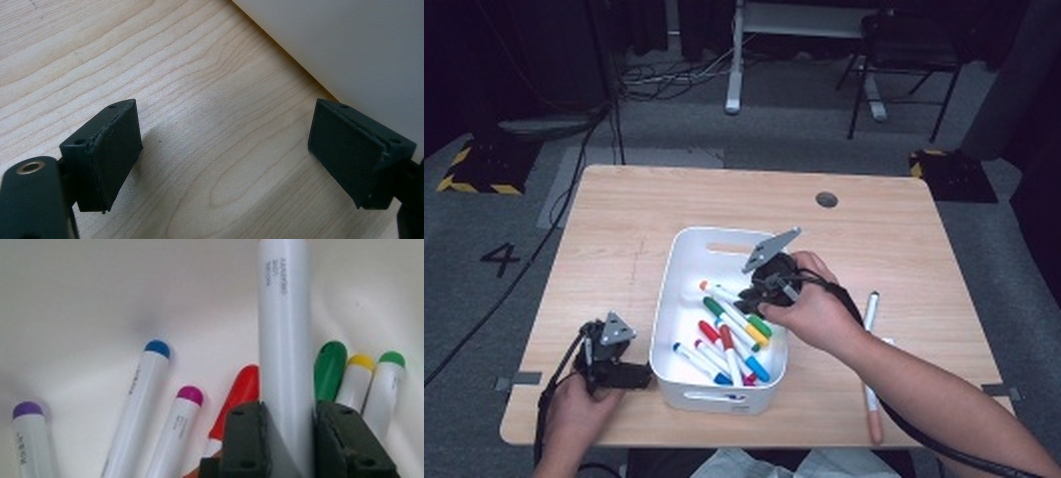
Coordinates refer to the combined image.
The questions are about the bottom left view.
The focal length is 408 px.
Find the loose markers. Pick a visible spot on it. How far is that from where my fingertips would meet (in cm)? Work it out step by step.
Where the fingertips would meet: at (285, 428), depth ≈ 11.2 cm
Loose markers: at (129, 433), depth ≈ 20.9 cm
Forward = object depth - fingertip depth = 20.9 - 11.2 = 9.7 cm
Right of the fingertips ≈ -7.2 cm
Down from the fingertips ≈ 0.8 cm
Straight-line distance = sqrt(forward^2 + right^2 + down^2) = sqrt(9.7^2 + (-7.2)^2 + 0.8^2) = 12.1 cm
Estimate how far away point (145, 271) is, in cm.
18.6
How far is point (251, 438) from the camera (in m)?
0.08
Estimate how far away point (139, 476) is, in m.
0.21
